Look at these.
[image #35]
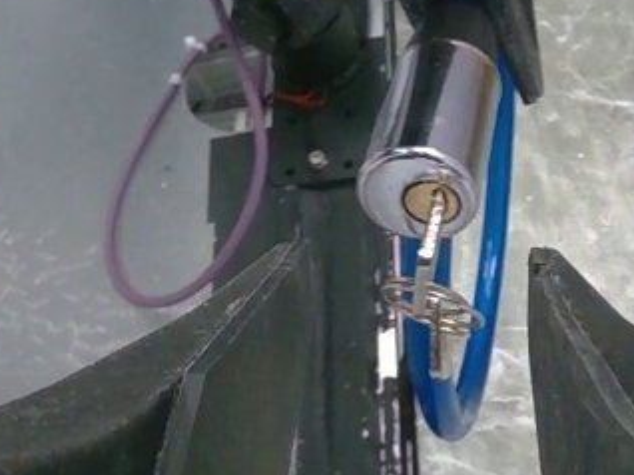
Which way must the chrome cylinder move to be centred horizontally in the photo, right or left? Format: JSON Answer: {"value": "left"}
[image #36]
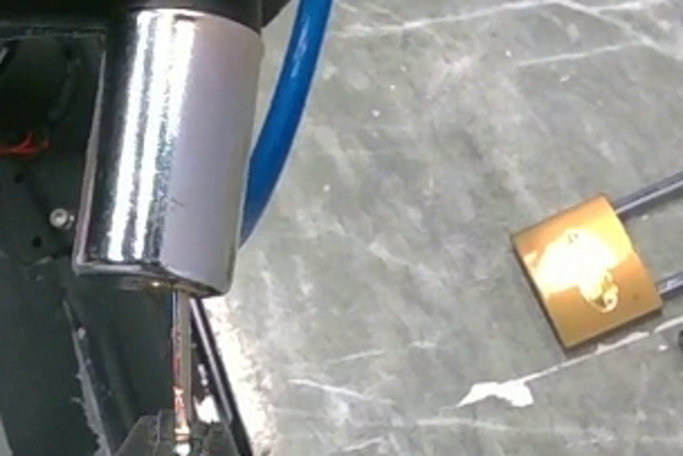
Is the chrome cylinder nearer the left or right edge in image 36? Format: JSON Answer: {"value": "left"}
